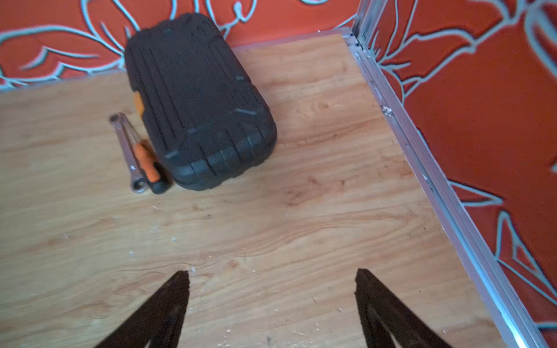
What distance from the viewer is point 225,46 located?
0.868 feet

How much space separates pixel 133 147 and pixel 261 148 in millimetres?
197

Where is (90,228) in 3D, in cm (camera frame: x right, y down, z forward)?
(-23.1, 7.0, 24.7)

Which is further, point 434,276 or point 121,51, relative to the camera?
point 121,51

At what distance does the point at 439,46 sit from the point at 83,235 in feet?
1.72

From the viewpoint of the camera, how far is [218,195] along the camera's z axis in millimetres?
261

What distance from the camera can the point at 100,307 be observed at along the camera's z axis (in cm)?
21.5

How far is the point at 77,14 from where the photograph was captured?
297mm

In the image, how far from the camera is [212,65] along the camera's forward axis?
25.3 centimetres

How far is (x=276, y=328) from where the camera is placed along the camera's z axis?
0.679ft

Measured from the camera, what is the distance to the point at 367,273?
3.34 inches

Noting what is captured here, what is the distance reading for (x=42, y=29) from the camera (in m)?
0.30

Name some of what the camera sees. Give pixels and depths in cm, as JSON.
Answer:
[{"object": "black case", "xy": [195, 102], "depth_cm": 23.0}]

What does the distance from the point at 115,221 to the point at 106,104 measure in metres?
0.19

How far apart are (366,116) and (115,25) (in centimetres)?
43.1

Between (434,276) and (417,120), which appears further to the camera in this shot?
(417,120)

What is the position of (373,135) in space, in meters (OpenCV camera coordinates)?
(0.153, -0.048, 0.295)

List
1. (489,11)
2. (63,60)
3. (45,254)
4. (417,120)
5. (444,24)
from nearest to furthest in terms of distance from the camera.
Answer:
(489,11) < (45,254) < (444,24) < (417,120) < (63,60)
